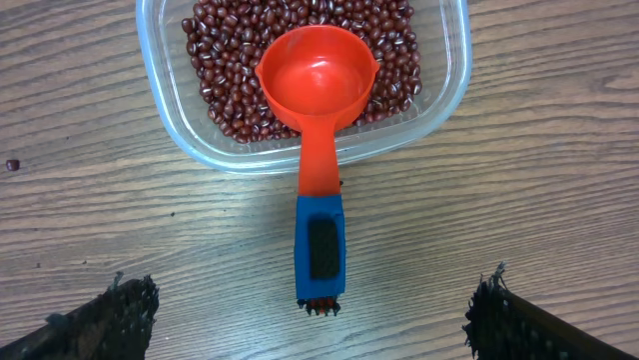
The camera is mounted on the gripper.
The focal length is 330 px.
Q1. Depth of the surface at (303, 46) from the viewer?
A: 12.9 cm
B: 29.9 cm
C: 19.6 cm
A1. C

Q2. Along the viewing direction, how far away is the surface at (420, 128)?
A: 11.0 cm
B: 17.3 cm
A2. B

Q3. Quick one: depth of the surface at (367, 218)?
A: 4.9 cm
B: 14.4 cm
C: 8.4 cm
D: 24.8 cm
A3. D

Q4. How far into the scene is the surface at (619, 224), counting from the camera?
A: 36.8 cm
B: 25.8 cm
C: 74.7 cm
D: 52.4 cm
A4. B

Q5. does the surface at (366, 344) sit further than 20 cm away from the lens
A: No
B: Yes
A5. B

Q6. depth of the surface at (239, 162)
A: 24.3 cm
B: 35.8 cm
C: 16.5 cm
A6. C

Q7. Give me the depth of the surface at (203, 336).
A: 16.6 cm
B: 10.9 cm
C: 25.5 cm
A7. C

